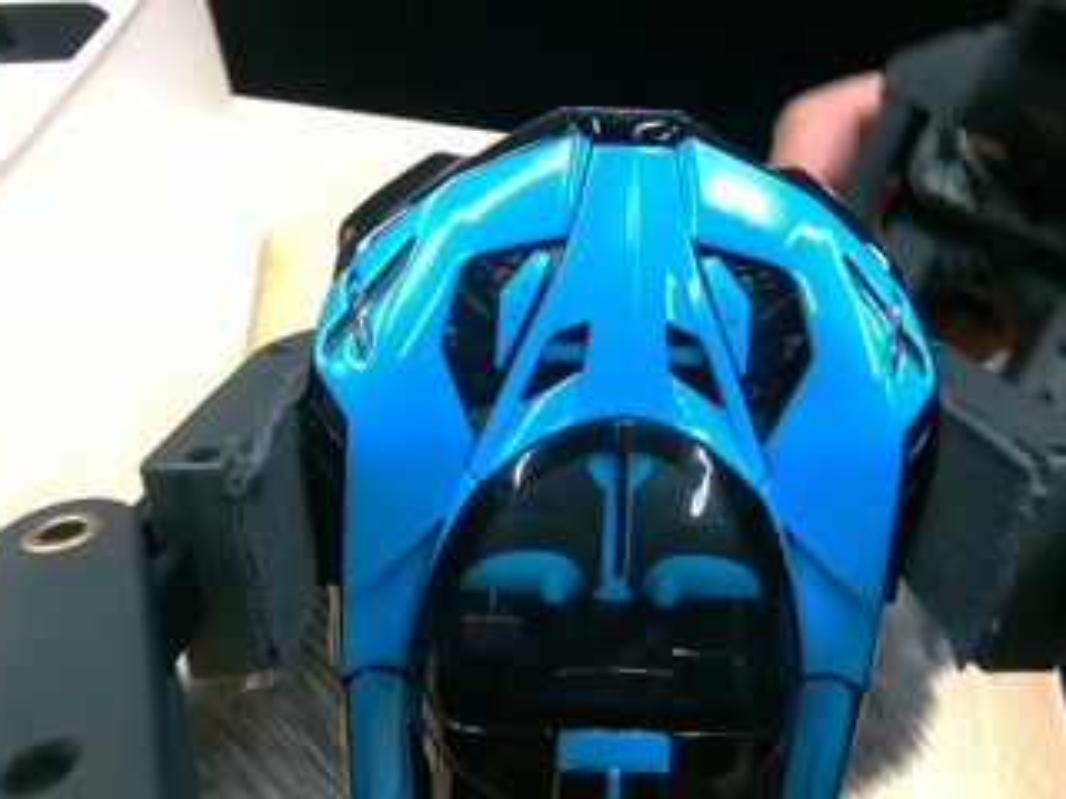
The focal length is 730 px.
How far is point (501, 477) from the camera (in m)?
0.07
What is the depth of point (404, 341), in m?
0.07
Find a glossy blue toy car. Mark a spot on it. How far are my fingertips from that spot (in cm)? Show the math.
Where the fingertips would meet: pixel (585, 368), depth ≈ 10.8 cm
Glossy blue toy car: pixel (624, 391), depth ≈ 7.4 cm
Forward = object depth − fingertip depth = 7.4 − 10.8 = -3.4 cm
Right of the fingertips ≈ 0.3 cm
Down from the fingertips ≈ 0.4 cm
Total distance = √(forward² + right² + down²) = √((-3.4)² + 0.3² + 0.4²) = 3.4 cm
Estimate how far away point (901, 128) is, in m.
0.15
